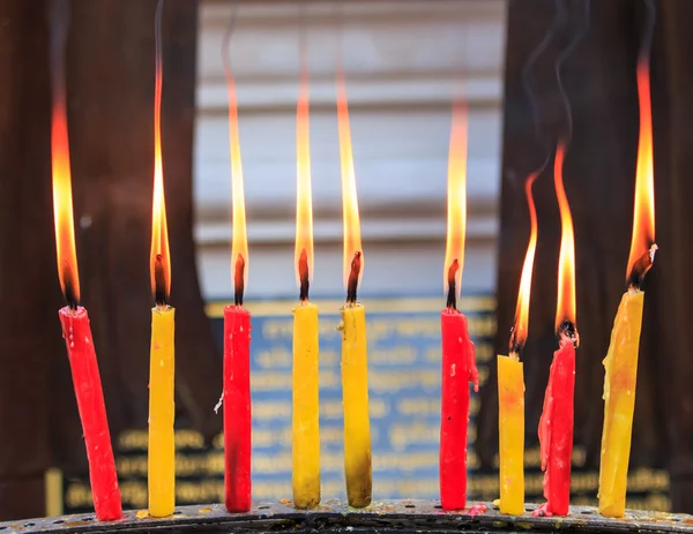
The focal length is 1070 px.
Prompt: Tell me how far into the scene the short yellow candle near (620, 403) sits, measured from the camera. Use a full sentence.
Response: The distance between the lens and the short yellow candle near (620, 403) is 0.389m.

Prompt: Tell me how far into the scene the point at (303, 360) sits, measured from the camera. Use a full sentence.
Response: The distance between the lens and the point at (303, 360) is 0.389m.

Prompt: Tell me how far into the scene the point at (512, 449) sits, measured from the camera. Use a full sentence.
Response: The distance between the lens and the point at (512, 449) is 0.393m.

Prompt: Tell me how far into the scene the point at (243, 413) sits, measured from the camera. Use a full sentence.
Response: The distance between the lens and the point at (243, 413) is 0.393m.

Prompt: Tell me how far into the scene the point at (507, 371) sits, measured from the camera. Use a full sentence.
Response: The distance between the lens and the point at (507, 371) is 0.388m.

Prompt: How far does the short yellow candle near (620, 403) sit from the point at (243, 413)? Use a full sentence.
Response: The point at (243, 413) and the short yellow candle near (620, 403) sit about 0.138m from each other.

